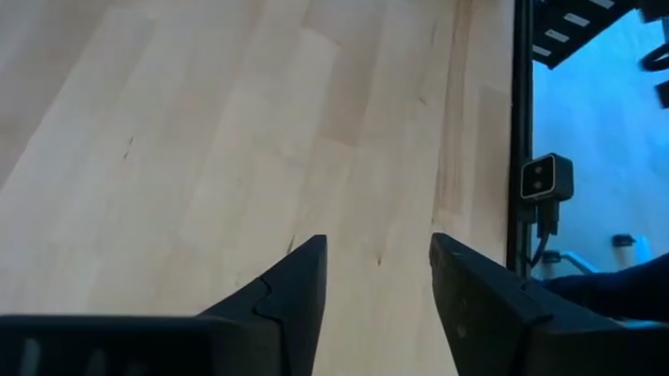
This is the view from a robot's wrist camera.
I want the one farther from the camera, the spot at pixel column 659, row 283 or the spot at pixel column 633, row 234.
the spot at pixel column 633, row 234
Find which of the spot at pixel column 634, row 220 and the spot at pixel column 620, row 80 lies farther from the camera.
the spot at pixel column 620, row 80
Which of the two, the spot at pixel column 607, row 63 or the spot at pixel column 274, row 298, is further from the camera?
the spot at pixel column 607, row 63
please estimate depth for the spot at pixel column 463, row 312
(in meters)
about 0.07 m
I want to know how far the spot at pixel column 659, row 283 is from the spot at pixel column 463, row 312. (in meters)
about 0.58 m
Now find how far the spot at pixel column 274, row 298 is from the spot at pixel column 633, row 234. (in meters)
about 1.96 m
